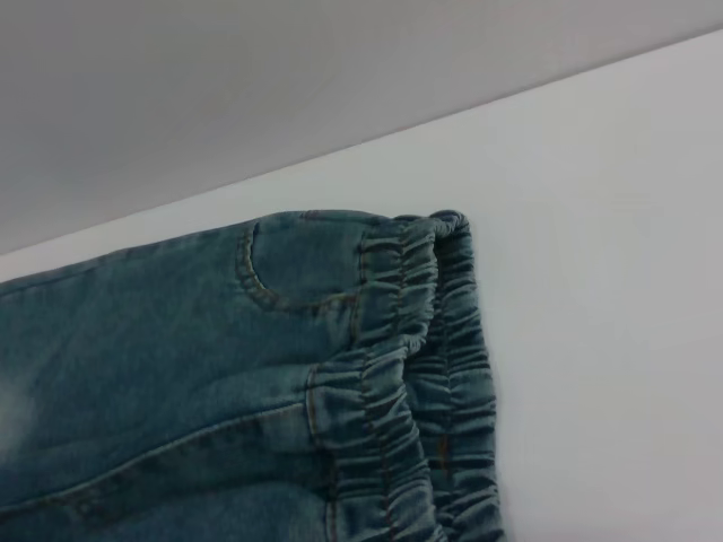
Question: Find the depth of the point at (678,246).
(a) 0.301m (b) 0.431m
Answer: a

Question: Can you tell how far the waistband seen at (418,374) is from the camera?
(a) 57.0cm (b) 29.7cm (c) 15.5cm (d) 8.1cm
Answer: b

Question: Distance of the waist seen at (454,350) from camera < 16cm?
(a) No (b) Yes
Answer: a

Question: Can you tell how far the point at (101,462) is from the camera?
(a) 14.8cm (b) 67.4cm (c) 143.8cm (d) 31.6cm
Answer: d

